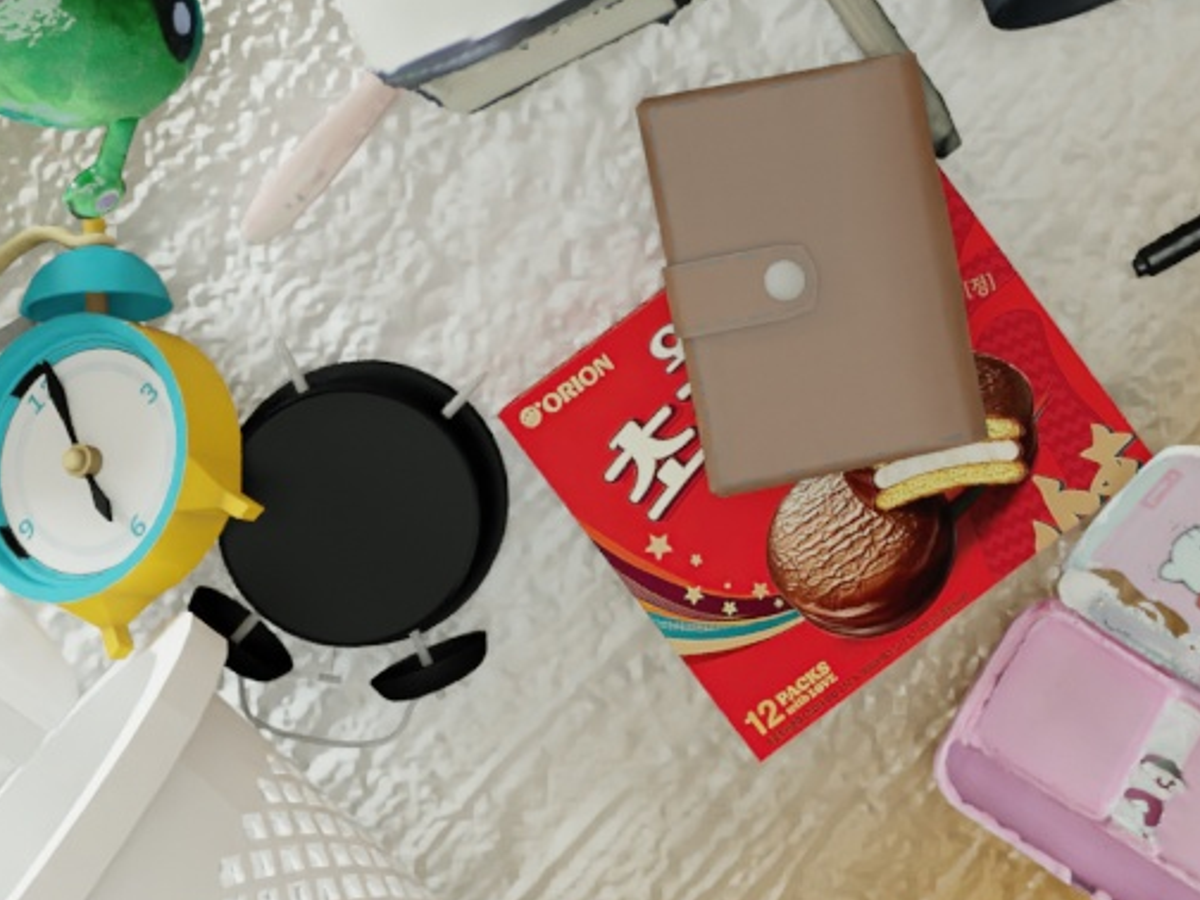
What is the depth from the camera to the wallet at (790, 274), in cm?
65.1
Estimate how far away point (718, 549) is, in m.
0.66
